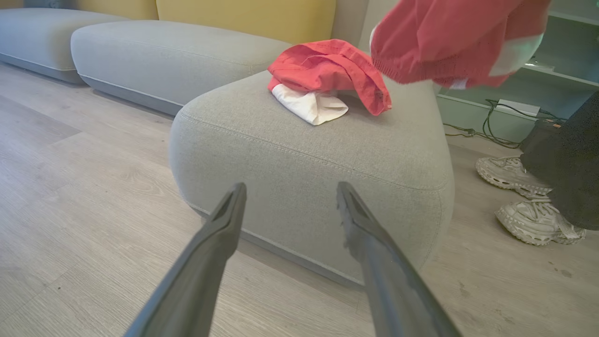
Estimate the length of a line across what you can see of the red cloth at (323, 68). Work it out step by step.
Physical span ≈ 22.3 cm
Edge pixels: (276, 58), (384, 83)
Span in the image = sqrt((384 - 276)^2 + (83 - 58)^2) = 111 px
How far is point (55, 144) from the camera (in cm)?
87.5
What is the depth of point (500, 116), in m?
1.391
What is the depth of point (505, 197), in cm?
89.8
